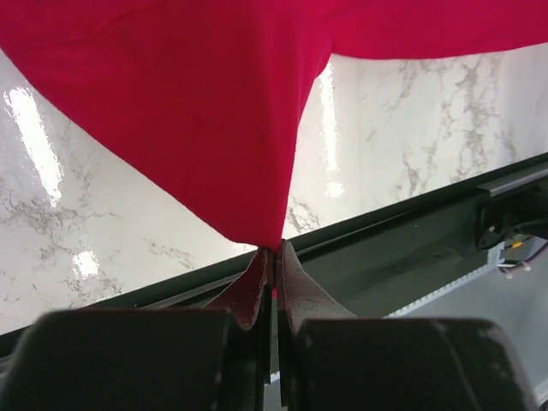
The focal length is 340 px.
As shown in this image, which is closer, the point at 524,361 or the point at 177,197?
the point at 177,197

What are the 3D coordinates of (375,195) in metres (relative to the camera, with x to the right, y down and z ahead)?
(0.099, -0.011, 0.344)

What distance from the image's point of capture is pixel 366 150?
0.321 m

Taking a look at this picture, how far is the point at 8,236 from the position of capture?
8.40 inches

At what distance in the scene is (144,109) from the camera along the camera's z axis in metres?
0.221

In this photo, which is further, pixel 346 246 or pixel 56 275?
pixel 346 246

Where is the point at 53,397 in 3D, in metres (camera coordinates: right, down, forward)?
(-0.020, 0.017, 0.029)

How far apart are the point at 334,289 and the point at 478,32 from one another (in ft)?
0.967

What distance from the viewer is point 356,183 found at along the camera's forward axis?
32.8cm

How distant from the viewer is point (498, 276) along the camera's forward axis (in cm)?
50.1

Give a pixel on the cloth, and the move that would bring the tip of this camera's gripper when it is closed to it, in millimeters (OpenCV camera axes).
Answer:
[197,111], offset (-55, -84, 82)

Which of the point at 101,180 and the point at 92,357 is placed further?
the point at 101,180

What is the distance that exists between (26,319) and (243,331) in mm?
264

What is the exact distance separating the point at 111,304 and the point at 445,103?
1.205ft

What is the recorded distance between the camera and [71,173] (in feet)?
0.716

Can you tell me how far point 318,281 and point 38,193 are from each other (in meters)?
0.247

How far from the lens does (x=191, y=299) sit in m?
0.283

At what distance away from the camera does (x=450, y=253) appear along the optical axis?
16.83 inches
